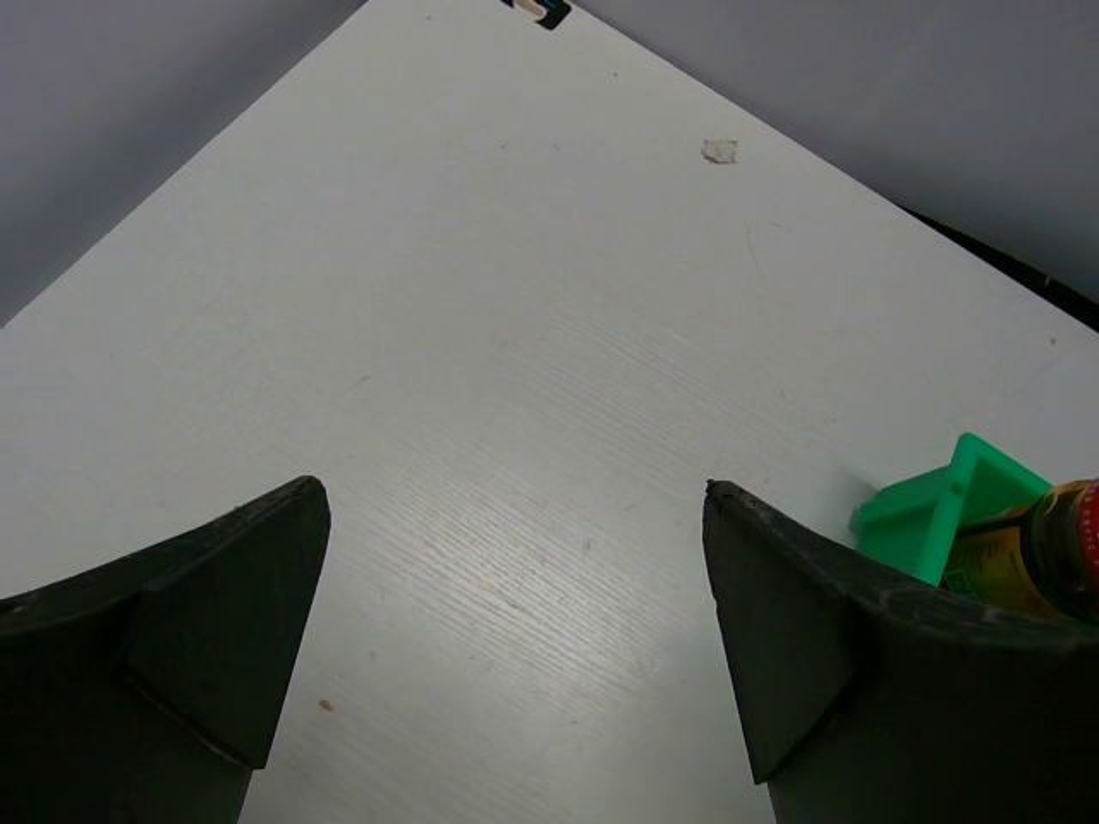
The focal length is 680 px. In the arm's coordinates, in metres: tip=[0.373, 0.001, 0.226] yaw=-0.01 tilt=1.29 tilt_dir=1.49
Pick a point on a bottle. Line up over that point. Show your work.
Bottle: at (1027, 558)
Going straight down, the gripper lands at: (426, 611)
Offset right in the image ≈ 0.259 m
Offset up in the image ≈ 0.018 m
Image right, in the arm's axes = (cos(yaw), sin(yaw)) = (cos(-0.01), sin(-0.01)) = (1.000, -0.010)
Image up, in the arm's axes = (-sin(yaw), cos(yaw)) = (0.010, 1.000)
Move = offset right × image right + offset up × image up = 0.259 × (1.000, -0.010) + 0.018 × (0.010, 1.000) = (0.259, 0.015) m
Target = tip + move = (0.373, 0.001) + (0.259, 0.015) = (0.632, 0.016) m
Length of the move = √(0.259² + 0.015²) = 0.259 m
Lined up to begin with (within 0.02 m)? 0.259 ≥ 0.02, so no
